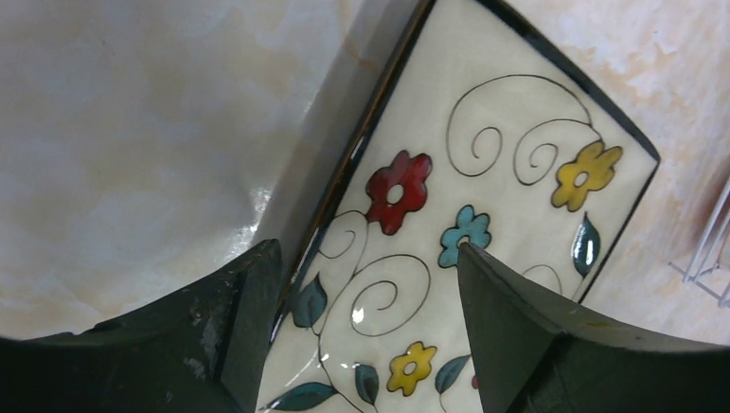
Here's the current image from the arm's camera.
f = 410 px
The point at (x=622, y=24) nearer to the lens than the point at (x=42, y=81)? Yes or no?
No
At what distance from the camera does the point at (x=253, y=176) appear? Report lengths in centimeters.
Approximately 15.2 cm
What's the distance from my viewpoint to the point at (x=624, y=159)? Report lengths in centimeters.
Approximately 23.5 cm
does the point at (x=516, y=357) exceed 20 cm in distance from the camera
Yes or no?
No
Does the camera see the point at (x=182, y=71) at a greater distance than the point at (x=375, y=61)? Yes or no?
No
What is the true 3D distance from the point at (x=42, y=81) to the point at (x=624, y=159)? Report lengths in centimeters.
Approximately 27.0 cm
Can you estimate how far the point at (x=375, y=61) is from the point at (x=622, y=24)? Report lengths in centimeters.
Approximately 15.2 cm
